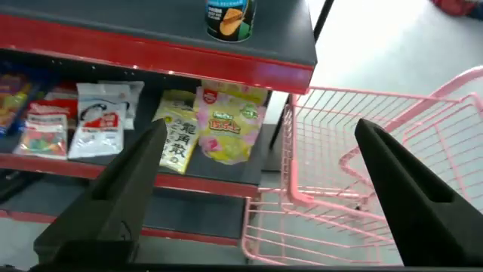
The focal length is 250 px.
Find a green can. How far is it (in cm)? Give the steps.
Location: (230, 13)
Endpoints: (206, 21), (253, 21)
Span in pixels = 253 - 206 = 47 px
Real span ≈ 5.8 cm
Distance from the camera = focal length * real span / span in pixels = 250 * 5.8 / 47 = 30.9 cm
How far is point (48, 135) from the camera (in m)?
0.655
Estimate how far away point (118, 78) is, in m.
0.786
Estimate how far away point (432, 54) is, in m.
1.936
